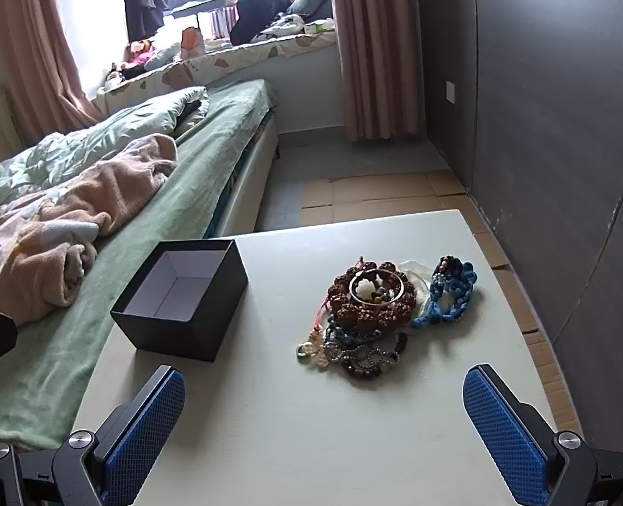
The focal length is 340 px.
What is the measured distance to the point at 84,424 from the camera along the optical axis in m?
0.249

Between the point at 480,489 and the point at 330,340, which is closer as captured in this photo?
the point at 480,489

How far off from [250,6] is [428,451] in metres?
2.222

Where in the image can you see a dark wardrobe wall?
(617, 117)

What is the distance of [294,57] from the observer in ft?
5.108

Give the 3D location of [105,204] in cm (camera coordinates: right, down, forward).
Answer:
(-39.3, -9.8, 55.1)

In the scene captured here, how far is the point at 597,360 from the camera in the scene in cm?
47.5

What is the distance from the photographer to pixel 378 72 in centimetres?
145.8

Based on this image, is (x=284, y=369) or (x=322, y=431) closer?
(x=322, y=431)

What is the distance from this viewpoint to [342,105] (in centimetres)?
173.0

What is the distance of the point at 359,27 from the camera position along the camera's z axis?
1317 mm

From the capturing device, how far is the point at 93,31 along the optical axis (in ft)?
5.252

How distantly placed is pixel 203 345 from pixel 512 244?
949mm

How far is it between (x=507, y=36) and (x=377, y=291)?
0.879 meters

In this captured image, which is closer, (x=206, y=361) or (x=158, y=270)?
(x=206, y=361)

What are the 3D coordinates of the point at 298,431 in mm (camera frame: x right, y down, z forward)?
(-11, 138, 234)

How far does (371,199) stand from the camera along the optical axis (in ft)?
4.363

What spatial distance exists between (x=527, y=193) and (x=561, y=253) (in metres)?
0.214

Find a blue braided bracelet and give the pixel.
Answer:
[448, 296]
